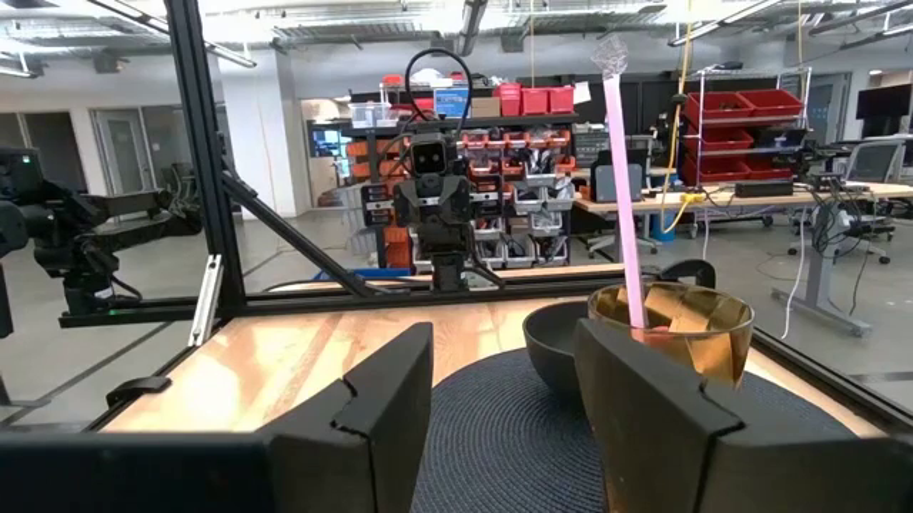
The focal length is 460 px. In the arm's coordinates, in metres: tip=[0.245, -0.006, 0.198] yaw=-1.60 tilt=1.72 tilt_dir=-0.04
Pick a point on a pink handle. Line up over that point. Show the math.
Pink handle: pixel (609, 84)
Spot straight below the gripper: below the image
Gap right in the image ≈ 0.065 m
Gap up in the image ≈ 0.118 m
Image right, in the arm's axes = (cos(yaw), sin(yaw)) = (cos(-1.60), sin(-1.60)) = (-0.029, -1.000)
Image up, in the arm's axes = (-sin(yaw), cos(yaw)) = (1.000, -0.029)
Move = gap right × image right + gap up × image up = 0.065 × (-0.029, -1.000) + 0.118 × (1.000, -0.029) = (0.116, -0.068) m
New position = tip + move = (0.245, -0.006) + (0.116, -0.068) = (0.361, -0.074) m
Distance to move = √(0.116² + (-0.068)²) = 0.134 m
Already lined up (within 0.02 m)? 0.134 ≥ 0.02, so no
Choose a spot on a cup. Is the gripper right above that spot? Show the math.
Cup: pixel (699, 319)
Spot straight below the gripper: below the image
Gap right in the image ≈ 0.141 m
Gap up in the image ≈ 0.174 m
Image right, in the arm's axes = (cos(yaw), sin(yaw)) = (cos(-1.60), sin(-1.60)) = (-0.029, -1.000)
Image up, in the arm's axes = (-sin(yaw), cos(yaw)) = (1.000, -0.029)
Move = gap right × image right + gap up × image up = 0.141 × (-0.029, -1.000) + 0.174 × (1.000, -0.029) = (0.170, -0.146) m
New position = tip + move = (0.245, -0.006) + (0.170, -0.146) = (0.415, -0.152) m
Distance to move = √(0.170² + (-0.146)²) = 0.224 m
Lined up (within 0.02 m)? 0.224 ≥ 0.02, so no
